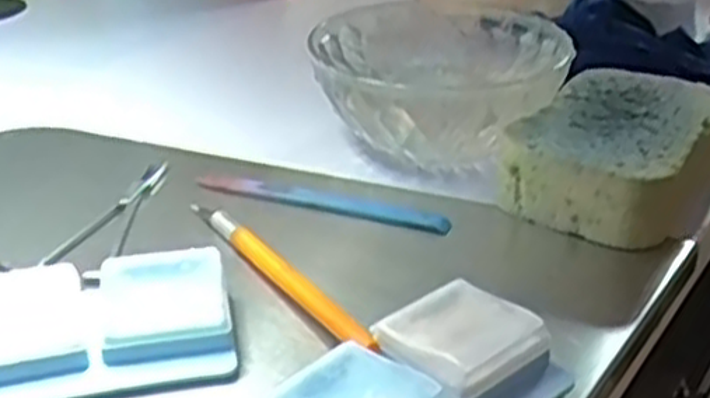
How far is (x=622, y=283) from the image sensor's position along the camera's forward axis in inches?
14.97

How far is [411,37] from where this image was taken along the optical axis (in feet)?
1.582

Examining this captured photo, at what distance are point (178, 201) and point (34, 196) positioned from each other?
7.0 centimetres

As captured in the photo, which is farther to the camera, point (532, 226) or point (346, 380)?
point (532, 226)

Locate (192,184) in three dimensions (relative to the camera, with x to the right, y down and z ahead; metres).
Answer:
(-0.072, -0.006, 0.415)

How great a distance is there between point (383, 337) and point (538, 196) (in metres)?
0.118

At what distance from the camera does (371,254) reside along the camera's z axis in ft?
1.210

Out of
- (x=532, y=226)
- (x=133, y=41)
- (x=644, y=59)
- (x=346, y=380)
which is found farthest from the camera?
(x=133, y=41)

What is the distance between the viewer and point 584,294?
1.283 feet

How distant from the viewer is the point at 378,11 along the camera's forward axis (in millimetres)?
485

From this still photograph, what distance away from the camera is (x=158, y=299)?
0.309 metres

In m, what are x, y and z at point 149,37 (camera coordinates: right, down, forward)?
(-0.135, -0.106, 0.618)

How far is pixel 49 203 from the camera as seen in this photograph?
1.357 ft

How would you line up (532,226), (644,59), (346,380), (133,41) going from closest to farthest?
(346,380), (532,226), (644,59), (133,41)

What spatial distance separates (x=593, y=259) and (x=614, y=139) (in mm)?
52

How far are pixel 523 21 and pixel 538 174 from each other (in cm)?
13.0

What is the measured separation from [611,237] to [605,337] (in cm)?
5.6

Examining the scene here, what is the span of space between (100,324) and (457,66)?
24.0 centimetres

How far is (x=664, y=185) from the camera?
0.358 meters

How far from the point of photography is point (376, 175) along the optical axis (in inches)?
17.12

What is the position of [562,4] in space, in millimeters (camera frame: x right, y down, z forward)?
(125, -117, 554)

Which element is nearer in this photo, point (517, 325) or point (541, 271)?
point (517, 325)

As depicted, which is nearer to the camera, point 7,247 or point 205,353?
point 205,353
